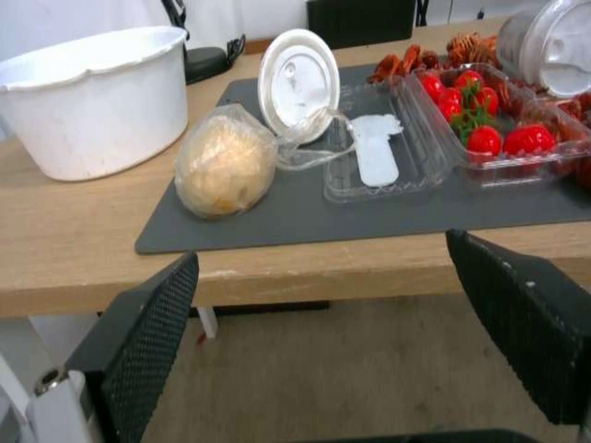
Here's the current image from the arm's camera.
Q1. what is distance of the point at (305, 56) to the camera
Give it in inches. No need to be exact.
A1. 12

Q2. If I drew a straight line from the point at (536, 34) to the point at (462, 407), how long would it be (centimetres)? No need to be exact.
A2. 82

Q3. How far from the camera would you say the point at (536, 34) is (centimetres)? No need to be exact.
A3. 32

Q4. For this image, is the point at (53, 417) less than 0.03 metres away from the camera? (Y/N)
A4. N

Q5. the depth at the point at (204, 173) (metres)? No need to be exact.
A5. 0.25

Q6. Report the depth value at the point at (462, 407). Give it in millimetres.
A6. 871

